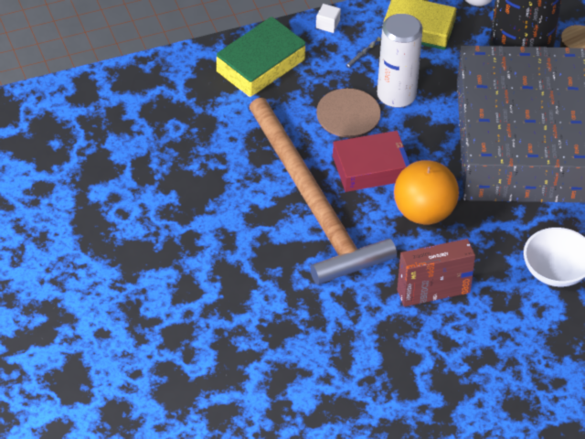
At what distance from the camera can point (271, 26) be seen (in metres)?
3.713

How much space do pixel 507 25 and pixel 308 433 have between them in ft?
2.199

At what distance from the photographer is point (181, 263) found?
11.432ft

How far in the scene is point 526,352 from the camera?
3.410m

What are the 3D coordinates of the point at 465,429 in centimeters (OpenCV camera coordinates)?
(21.2, 25.6, 333.0)

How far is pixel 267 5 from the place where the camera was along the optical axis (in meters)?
5.092

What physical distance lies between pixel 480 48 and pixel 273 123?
0.296 meters

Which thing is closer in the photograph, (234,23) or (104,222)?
(104,222)

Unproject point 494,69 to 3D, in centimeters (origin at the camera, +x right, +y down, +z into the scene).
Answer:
(26.9, -20.0, 362.5)

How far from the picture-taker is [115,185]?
356.7 cm

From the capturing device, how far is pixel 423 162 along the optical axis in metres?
3.514

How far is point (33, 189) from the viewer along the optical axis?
3557mm

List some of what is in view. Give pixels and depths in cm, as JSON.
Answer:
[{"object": "box", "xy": [369, 160], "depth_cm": 356.9}, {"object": "sponge", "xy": [430, 19], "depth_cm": 373.9}]

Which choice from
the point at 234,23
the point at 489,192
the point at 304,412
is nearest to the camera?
the point at 304,412

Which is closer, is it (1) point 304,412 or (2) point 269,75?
(1) point 304,412

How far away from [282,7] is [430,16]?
1.365m

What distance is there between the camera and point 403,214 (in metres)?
3.518

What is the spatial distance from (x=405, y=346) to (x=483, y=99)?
0.380 m
